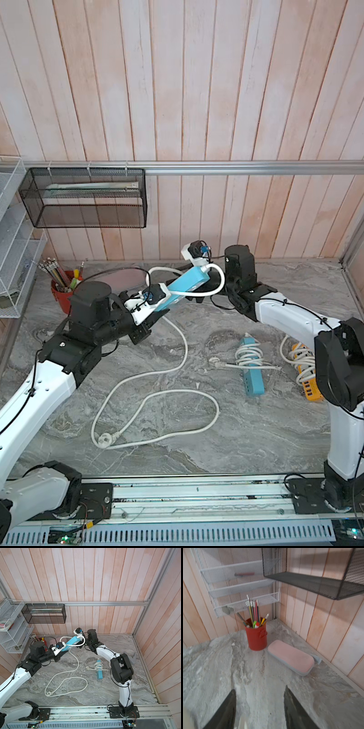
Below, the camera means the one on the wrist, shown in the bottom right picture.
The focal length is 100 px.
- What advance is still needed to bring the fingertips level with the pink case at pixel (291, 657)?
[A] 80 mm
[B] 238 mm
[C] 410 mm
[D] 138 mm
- B
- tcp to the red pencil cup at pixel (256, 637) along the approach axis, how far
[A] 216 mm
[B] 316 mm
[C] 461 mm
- B
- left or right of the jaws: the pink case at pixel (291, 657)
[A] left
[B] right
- B
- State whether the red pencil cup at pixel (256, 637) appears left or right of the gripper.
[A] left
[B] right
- A
